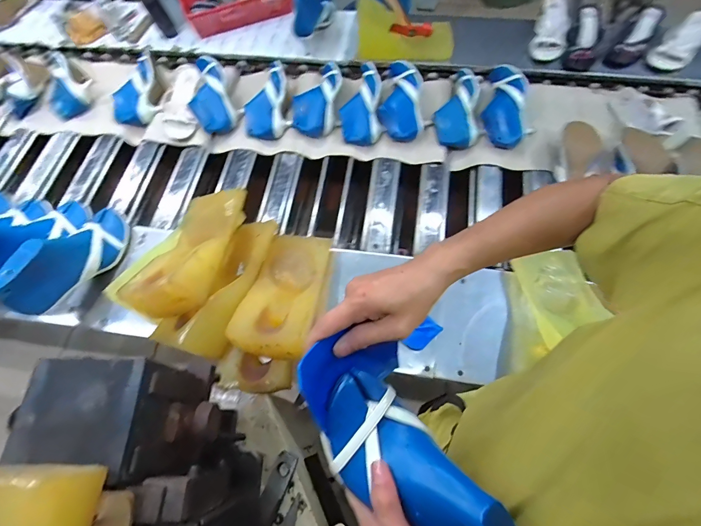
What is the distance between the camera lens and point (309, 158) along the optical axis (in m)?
0.96

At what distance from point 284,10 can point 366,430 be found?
120.0 cm

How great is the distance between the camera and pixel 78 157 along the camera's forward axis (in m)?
0.95

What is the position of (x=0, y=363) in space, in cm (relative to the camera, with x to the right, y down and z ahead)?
(-142.0, 40.8, 146.2)

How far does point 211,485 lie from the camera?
44.0cm

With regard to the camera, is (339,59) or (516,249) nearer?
(516,249)

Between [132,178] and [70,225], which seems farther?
[132,178]

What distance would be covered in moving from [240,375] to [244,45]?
96.8 centimetres

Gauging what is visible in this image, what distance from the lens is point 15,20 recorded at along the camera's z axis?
1.14m

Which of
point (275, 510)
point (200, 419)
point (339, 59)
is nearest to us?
point (200, 419)

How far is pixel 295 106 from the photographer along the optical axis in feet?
3.10

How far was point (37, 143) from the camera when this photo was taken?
0.98 metres

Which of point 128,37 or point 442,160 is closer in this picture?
point 442,160

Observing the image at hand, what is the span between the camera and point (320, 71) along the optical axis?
40.22 inches

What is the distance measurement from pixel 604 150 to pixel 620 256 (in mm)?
728

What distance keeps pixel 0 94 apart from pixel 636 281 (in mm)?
1445

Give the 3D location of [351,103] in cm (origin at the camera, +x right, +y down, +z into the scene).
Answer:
(0.4, -40.9, 92.5)

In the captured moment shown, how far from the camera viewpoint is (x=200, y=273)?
619 mm

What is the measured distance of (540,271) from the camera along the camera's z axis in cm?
73.8

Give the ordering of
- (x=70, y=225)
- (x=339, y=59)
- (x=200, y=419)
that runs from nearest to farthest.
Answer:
(x=200, y=419) → (x=70, y=225) → (x=339, y=59)

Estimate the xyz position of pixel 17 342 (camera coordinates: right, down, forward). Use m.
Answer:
(-1.369, 0.328, 1.481)

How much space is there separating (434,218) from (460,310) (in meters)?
0.23

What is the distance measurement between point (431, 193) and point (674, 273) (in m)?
0.62
